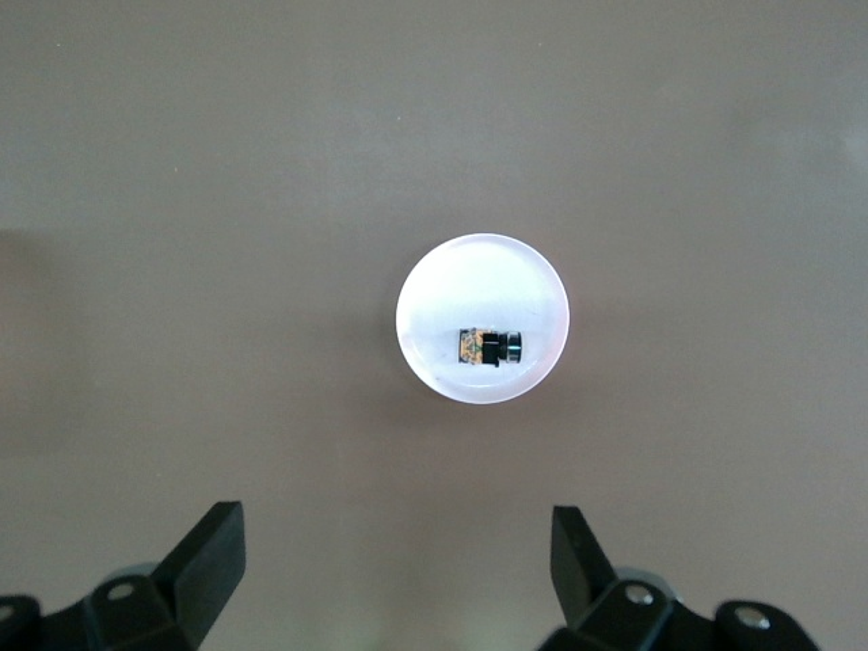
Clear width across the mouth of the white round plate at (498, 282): 0.17 m
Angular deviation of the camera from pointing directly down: 10°
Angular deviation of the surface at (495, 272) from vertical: 85°
